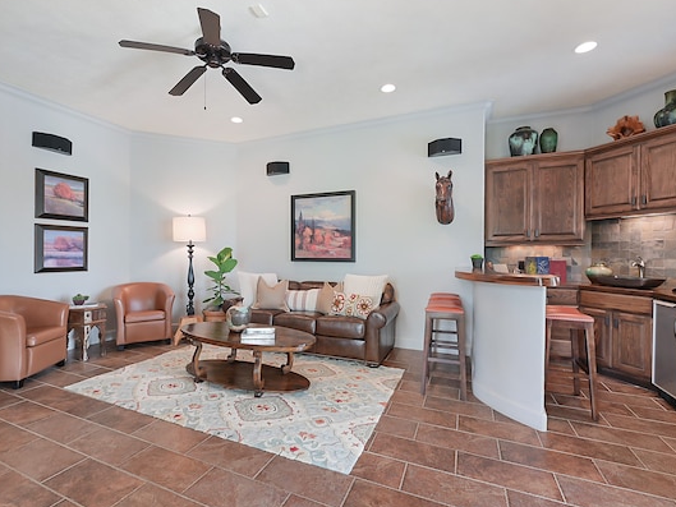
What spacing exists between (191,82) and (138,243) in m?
3.17

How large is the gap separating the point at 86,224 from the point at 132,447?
3504mm

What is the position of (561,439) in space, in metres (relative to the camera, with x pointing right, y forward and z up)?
(1.47, 2.45, -1.23)

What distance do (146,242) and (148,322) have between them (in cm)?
141

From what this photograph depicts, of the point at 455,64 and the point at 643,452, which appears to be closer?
the point at 643,452

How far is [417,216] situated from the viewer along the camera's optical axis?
467 cm

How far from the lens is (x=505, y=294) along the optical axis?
287 centimetres

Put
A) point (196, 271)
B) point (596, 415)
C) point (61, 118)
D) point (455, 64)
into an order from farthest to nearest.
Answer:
1. point (196, 271)
2. point (61, 118)
3. point (455, 64)
4. point (596, 415)

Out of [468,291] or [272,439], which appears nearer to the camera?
[272,439]

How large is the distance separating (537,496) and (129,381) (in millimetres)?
3295

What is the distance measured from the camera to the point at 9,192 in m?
3.70

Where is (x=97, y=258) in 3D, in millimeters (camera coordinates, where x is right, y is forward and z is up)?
(-3315, 4669, -69)

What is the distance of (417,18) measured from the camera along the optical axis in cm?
270

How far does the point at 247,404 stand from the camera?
9.27ft

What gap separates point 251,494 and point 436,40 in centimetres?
346

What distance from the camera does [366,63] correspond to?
10.9ft

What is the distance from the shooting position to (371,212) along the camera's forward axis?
4898 millimetres

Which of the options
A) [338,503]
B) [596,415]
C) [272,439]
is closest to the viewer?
[338,503]

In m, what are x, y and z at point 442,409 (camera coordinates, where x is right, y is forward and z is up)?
(0.82, 2.87, -1.23)

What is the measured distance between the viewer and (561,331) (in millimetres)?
3988

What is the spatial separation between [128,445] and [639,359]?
4.30 meters

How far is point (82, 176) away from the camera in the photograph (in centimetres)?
445
